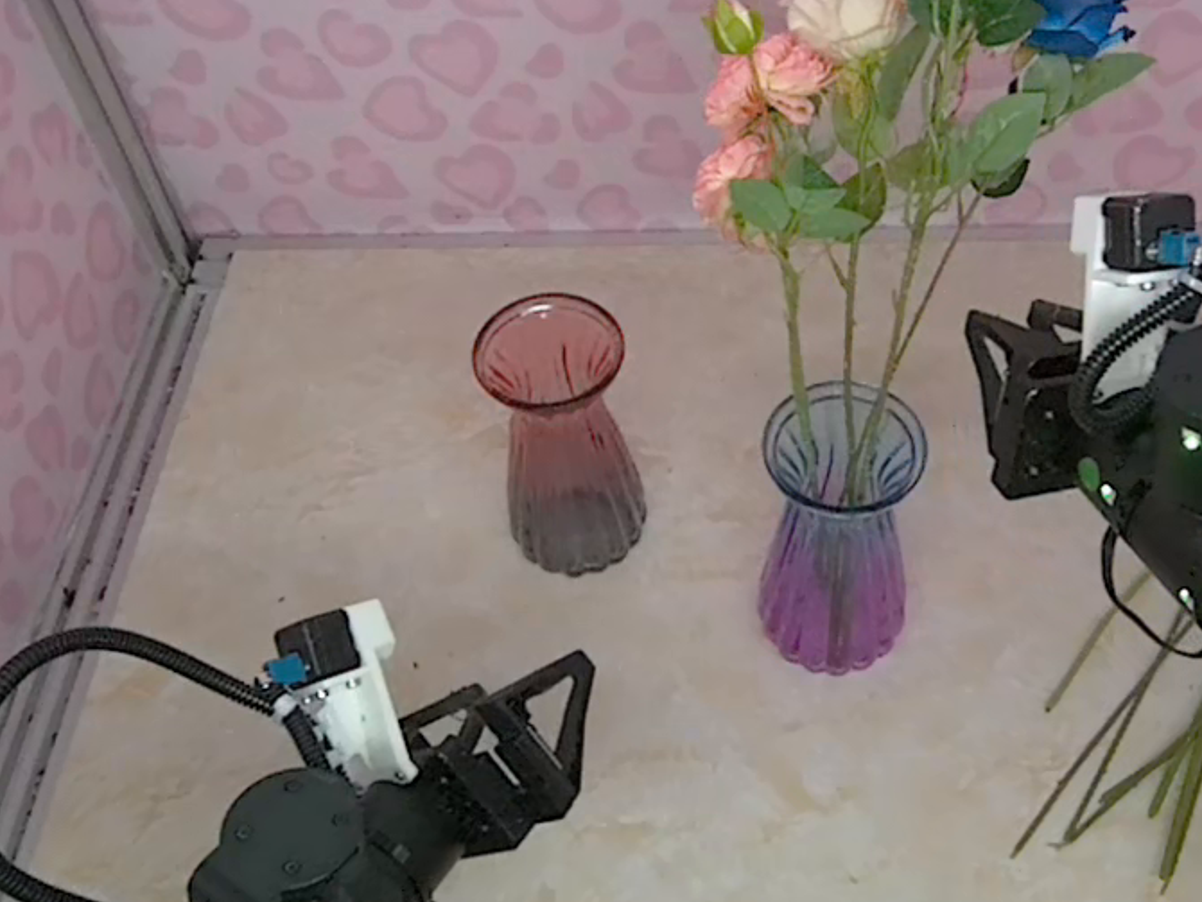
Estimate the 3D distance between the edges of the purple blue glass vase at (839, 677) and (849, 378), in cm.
23.7
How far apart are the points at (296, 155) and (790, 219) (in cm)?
62.6
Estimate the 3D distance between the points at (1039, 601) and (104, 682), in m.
0.682
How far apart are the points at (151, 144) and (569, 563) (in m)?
0.555
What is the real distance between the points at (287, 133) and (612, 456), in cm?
47.0
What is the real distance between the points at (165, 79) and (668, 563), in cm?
59.1
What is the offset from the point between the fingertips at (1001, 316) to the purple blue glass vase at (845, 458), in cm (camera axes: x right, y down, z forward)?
-6.8, 8.7, 17.7
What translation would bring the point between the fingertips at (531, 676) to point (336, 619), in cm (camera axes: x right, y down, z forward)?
-8.3, -4.8, -8.4
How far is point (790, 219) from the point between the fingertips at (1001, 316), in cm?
13.9
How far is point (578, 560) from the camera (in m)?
0.989
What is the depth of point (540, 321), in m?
0.910
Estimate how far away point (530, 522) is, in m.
0.964
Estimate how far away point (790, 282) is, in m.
0.792
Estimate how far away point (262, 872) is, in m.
0.538
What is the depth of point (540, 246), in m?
1.248
